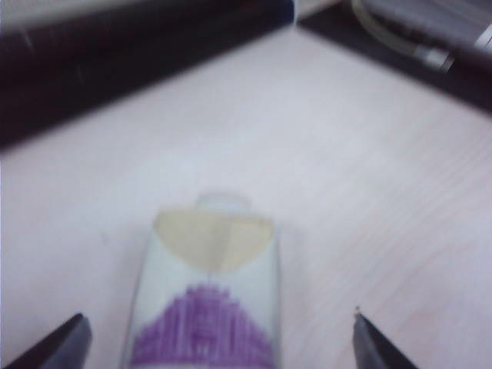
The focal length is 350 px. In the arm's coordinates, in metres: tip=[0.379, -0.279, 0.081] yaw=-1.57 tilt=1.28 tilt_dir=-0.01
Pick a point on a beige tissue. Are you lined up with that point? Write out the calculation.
Beige tissue: at (212, 240)
Where the gripper would land, going straight down: (219, 348)
Error right in the picture ≈ -0.006 m
Error up in the picture ≈ 0.039 m
Picture right, in the arm's axes = (cos(yaw), sin(yaw)) = (cos(-1.57), sin(-1.57)) = (0.001, -1.000)
Picture up, in the arm's axes = (-sin(yaw), cos(yaw)) = (1.000, 0.001)
Move = error right × picture right + error up × picture up = -0.006 × (0.001, -1.000) + 0.039 × (1.000, 0.001) = (0.039, 0.006) m
New position = tip + move = (0.379, -0.279) + (0.039, 0.006) = (0.418, -0.273) m
Length of the move = √(0.039² + 0.006²) = 0.039 m
Lined up (within 0.02 m)? 0.039 ≥ 0.02, so no
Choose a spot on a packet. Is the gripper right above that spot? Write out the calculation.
Packet: at (206, 307)
Where the gripper would land, going straight down: (219, 348)
Error right in the picture ≈ -0.005 m
Error up in the picture ≈ 0.012 m
Picture right, in the arm's axes = (cos(yaw), sin(yaw)) = (cos(-1.57), sin(-1.57)) = (0.001, -1.000)
Picture up, in the arm's axes = (-sin(yaw), cos(yaw)) = (1.000, 0.001)
Move = error right × picture right + error up × picture up = -0.005 × (0.001, -1.000) + 0.012 × (1.000, 0.001) = (0.012, 0.005) m
New position = tip + move = (0.379, -0.279) + (0.012, 0.005) = (0.391, -0.274) m
Length of the move = √(0.012² + 0.005²) = 0.013 m
Lined up (within 0.02 m)? 0.013 < 0.02, so yes
